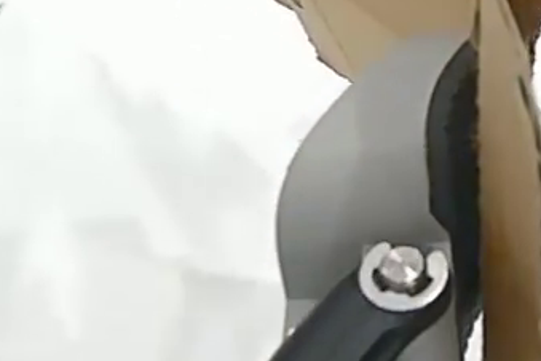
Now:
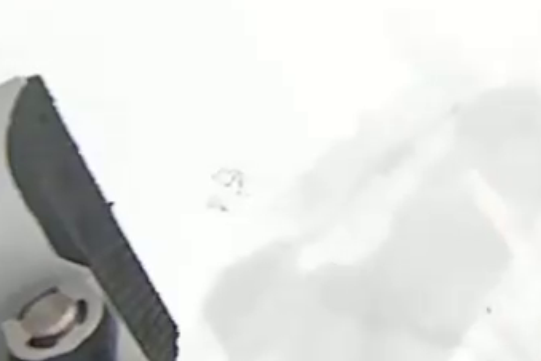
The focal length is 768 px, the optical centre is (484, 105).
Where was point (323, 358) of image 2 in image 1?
hidden
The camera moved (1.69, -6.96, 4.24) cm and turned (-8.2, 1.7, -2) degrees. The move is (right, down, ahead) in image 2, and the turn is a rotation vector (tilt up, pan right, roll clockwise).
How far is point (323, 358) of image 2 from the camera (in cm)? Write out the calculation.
In image 1: hidden, so can't triangulate
Estimated depth ≈ 33.3 cm
